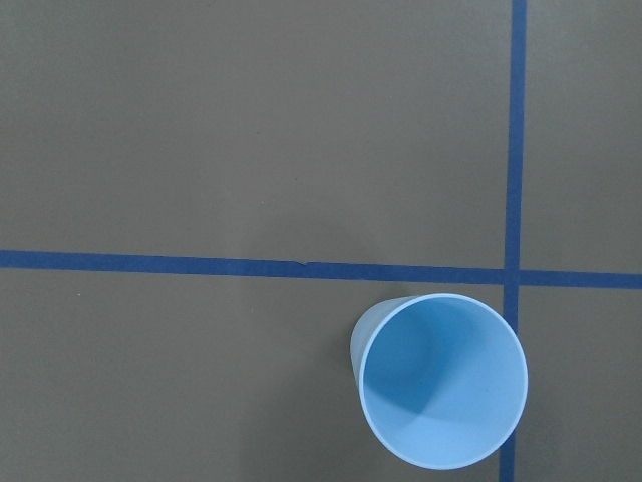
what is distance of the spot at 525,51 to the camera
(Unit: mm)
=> approx. 301 mm
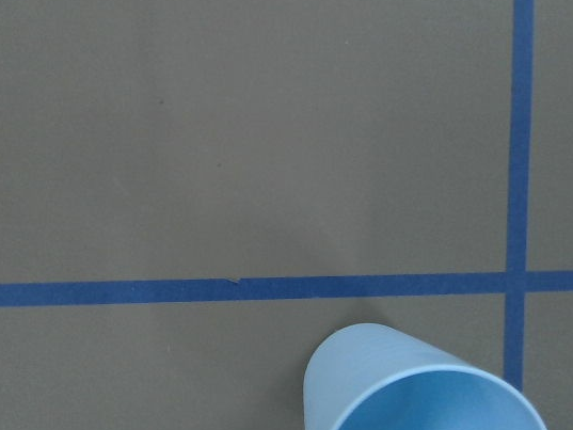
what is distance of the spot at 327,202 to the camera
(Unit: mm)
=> approx. 223 mm
